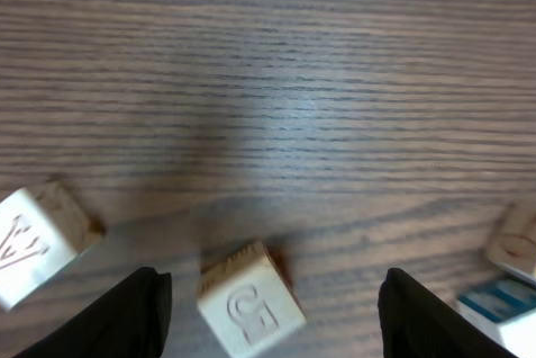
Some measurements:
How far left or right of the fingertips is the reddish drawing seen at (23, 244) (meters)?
Left: 0.080 meters
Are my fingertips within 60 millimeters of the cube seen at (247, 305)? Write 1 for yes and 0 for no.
1
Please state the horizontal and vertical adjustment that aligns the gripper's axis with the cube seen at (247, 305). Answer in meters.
Left: 0.004 meters, down: 0.031 meters
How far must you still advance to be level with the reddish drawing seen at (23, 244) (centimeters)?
Approx. 2.6 centimeters
